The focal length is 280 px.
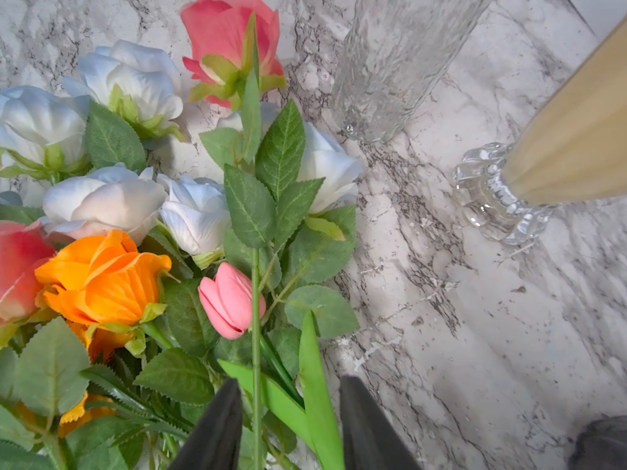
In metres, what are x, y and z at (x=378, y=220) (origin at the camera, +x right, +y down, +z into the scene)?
(0.056, -0.012, 0.257)

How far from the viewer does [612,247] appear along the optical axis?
29.1 centimetres

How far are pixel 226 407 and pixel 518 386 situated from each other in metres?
0.26

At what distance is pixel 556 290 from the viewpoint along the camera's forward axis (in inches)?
10.58

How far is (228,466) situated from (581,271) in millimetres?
332

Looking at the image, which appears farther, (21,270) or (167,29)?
(167,29)

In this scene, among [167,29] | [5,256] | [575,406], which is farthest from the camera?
[167,29]

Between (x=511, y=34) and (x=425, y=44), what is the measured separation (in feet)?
0.88

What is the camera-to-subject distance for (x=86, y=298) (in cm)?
13.2

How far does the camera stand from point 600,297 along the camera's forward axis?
0.27 meters

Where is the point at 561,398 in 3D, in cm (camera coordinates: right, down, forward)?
(19.5, 12.2, 24.4)

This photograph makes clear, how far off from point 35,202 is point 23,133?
0.226ft

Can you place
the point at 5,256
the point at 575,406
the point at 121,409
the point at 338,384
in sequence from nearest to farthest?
the point at 5,256 → the point at 121,409 → the point at 338,384 → the point at 575,406

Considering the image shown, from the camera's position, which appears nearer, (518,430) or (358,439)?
(358,439)

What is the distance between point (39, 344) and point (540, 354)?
35.3 centimetres

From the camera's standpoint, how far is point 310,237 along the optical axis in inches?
6.36

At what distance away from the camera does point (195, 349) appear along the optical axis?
0.15 m

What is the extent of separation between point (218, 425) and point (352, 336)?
0.556 ft

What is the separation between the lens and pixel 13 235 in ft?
0.44

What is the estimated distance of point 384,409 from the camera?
218 millimetres

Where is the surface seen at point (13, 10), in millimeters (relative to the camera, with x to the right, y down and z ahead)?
(-301, -210, 251)

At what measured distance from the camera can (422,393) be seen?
0.23 meters

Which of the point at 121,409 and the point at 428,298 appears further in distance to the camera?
the point at 428,298
